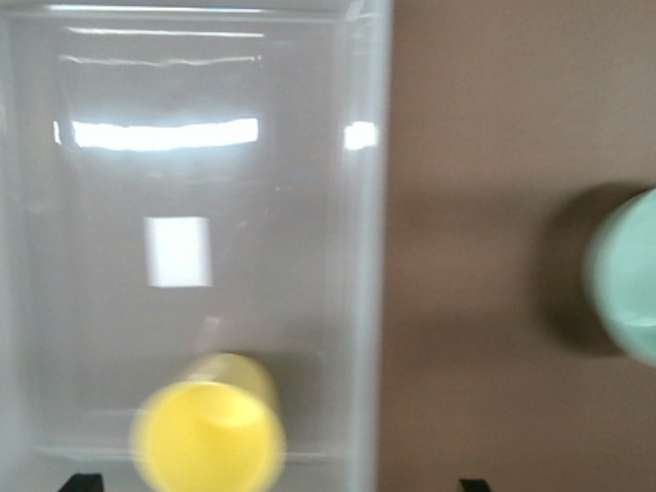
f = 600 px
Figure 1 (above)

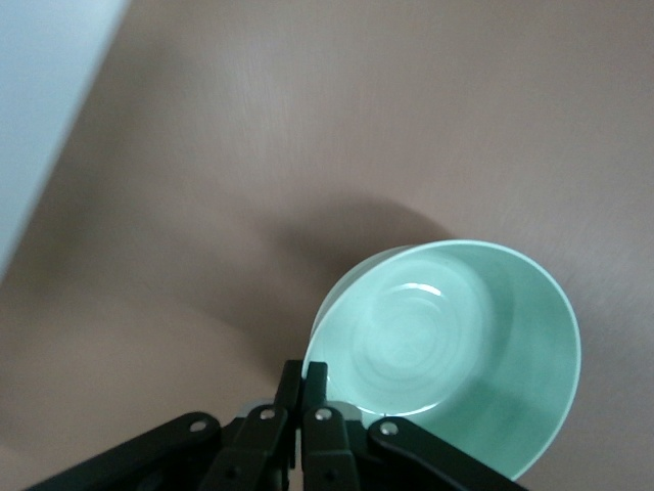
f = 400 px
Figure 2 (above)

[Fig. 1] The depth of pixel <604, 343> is 40.9 cm.
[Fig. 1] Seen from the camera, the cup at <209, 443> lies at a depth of 36.0 cm.
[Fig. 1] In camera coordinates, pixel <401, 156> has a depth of 38.9 cm.
